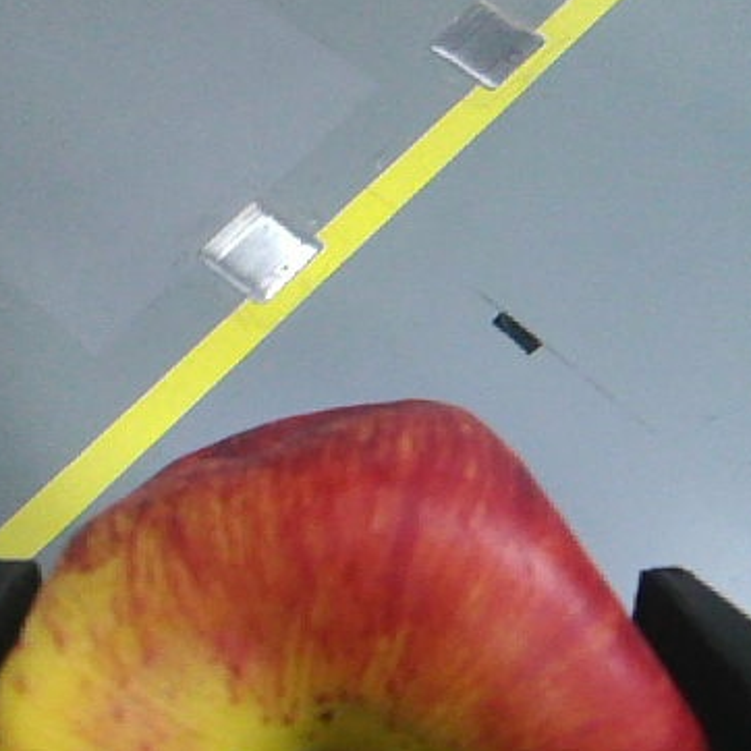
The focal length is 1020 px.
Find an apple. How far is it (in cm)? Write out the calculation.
Pixel: (330, 675)
Opposite edges: (9, 656), (654, 656)
Span in the image = 654 − 9 = 645 px
Physical span ≈ 6.1 cm
Distance from the camera = focal length × physical span / span in the image = 1020 × 6.1 / 645 = 9.6 cm
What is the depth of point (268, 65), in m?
1.442
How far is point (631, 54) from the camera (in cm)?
142.2
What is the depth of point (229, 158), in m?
1.374
